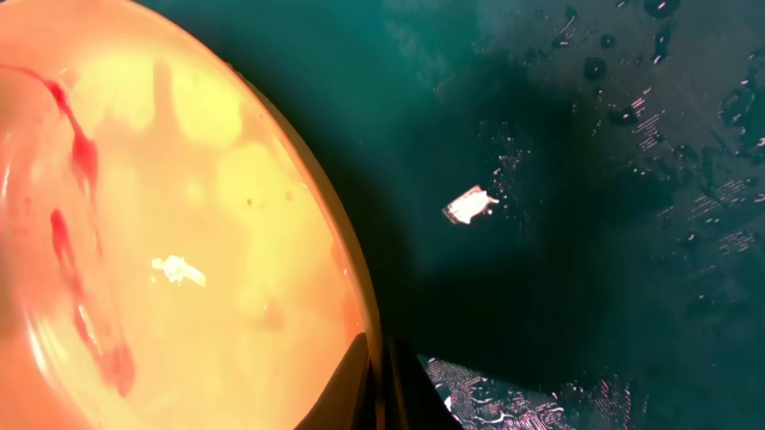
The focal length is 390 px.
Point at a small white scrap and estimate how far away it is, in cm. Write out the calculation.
Location: (470, 207)
Endpoints: (451, 220), (488, 195)
Apparent size = √((488 − 451)² + (220 − 195)²) = 45 px
Physical size ≈ 1.0 cm
Depth = focal length × physical size ÷ apparent size = 390 × 1.0 ÷ 45 = 8.7 cm
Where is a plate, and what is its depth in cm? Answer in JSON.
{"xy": [155, 239], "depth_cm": 11.5}
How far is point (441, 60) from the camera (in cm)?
8.8
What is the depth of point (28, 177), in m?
0.135
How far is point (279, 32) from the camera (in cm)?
10.2
